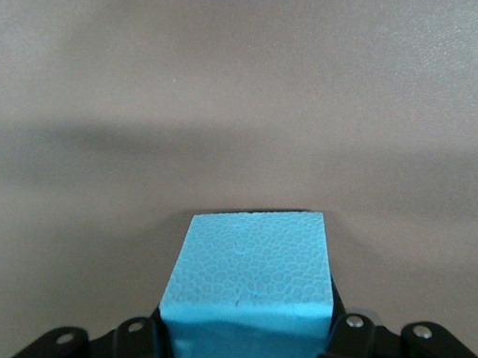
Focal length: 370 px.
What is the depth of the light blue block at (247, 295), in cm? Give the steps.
Actual span ≈ 5.5 cm
Edge pixels: (164, 295), (331, 295)
Span in pixels = 331 − 164 = 167 px
Depth = focal length × actual span / span in pixels = 370 × 5.5 / 167 = 12.2 cm
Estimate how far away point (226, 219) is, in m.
0.16
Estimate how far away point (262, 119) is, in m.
0.17
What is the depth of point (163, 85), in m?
0.17
